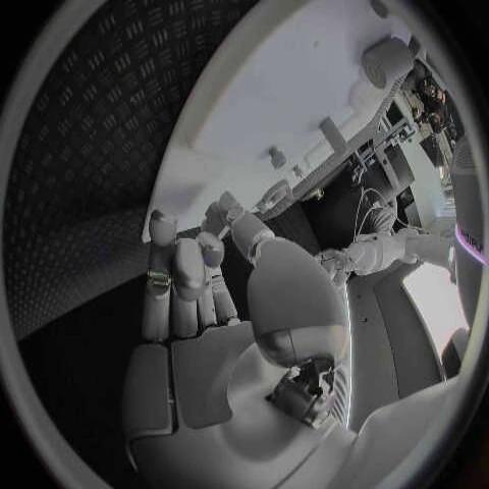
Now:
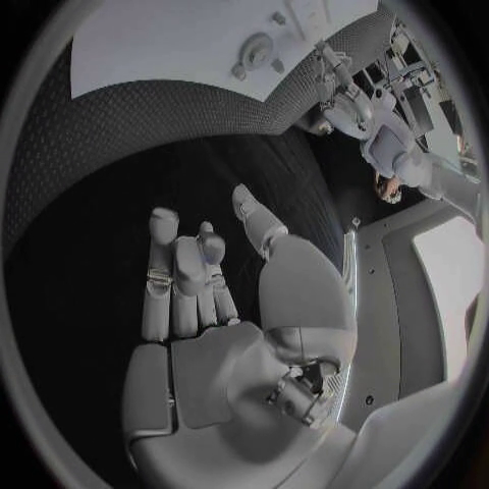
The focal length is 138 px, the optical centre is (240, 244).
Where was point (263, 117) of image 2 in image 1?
[267, 213]
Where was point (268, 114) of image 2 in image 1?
[271, 210]
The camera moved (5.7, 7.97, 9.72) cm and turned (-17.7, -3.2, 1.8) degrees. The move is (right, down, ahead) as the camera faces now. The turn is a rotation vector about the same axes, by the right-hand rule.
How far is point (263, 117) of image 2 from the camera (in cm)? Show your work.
Same point in image 1: (267, 213)
Lens distortion: too large to triangulate
Depth ≈ 39.6 cm
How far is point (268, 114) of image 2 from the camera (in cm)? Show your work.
Same point in image 1: (271, 210)
Lens distortion: too large to triangulate
Depth ≈ 39.3 cm
